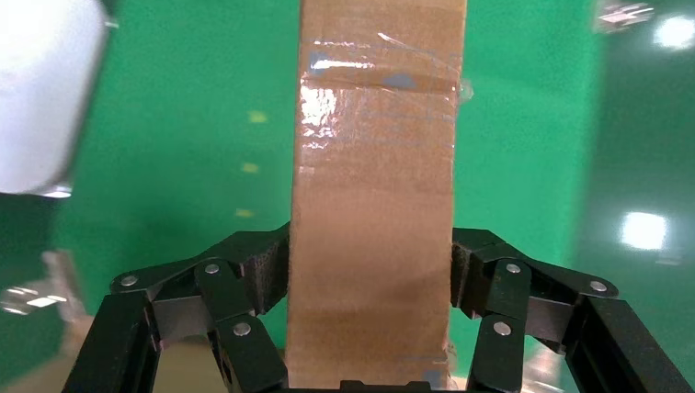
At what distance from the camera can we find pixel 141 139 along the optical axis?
0.436 metres

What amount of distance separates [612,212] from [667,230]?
0.080m

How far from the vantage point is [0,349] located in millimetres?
409

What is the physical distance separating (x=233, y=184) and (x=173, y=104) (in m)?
0.111

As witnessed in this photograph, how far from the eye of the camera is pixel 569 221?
487 millimetres

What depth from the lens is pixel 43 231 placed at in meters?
0.419

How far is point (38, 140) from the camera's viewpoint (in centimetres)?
42.0

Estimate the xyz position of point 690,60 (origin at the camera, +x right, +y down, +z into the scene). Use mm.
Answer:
(441, -176, 519)

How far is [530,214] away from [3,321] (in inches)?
23.41

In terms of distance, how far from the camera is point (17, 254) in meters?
0.415

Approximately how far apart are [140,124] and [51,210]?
0.428 ft

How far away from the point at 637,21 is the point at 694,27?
0.262 feet

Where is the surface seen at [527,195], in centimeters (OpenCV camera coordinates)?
(21.4, -0.2, 48.0)

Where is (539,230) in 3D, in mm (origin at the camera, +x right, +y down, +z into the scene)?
(229, 40, 481)

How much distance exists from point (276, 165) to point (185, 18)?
7.65 inches

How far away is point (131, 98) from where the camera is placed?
43.6cm

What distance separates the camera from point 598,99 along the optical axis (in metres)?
0.499

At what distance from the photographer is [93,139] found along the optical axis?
0.429 metres
